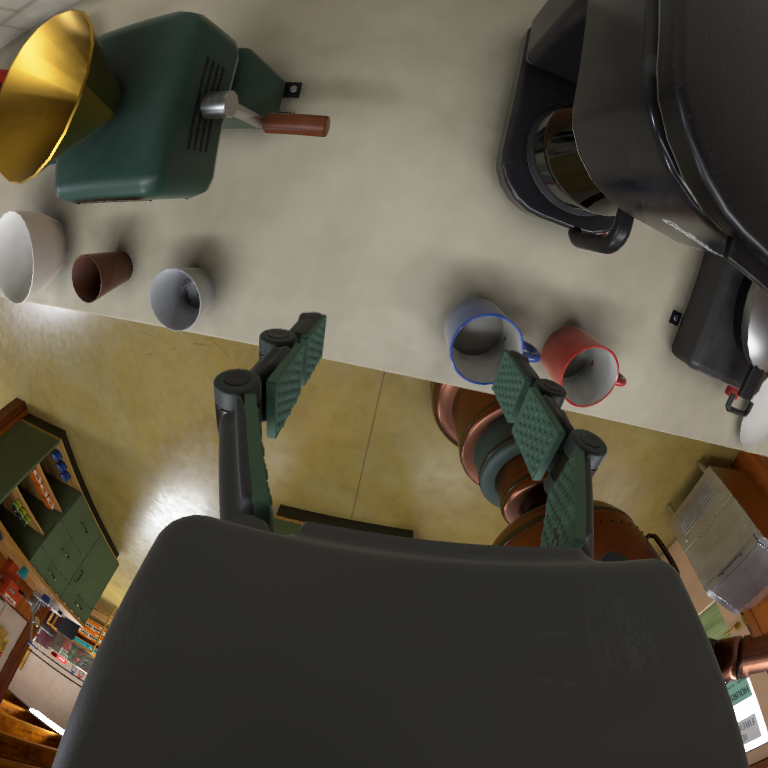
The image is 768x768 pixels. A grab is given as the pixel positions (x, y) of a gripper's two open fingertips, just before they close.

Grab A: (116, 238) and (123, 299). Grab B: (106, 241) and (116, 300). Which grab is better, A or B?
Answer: B

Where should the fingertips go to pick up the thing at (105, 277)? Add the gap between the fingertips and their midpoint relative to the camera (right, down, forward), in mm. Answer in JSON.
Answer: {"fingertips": [[108, 244], [116, 297]], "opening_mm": 77, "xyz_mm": [-378, -157, 375]}

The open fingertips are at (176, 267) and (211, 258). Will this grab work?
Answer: No

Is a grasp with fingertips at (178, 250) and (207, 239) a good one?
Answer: No

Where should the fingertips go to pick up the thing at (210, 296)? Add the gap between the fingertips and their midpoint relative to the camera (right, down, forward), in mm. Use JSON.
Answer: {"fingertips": [[190, 285], [219, 273]], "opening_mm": 49, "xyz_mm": [-229, -133, 400]}

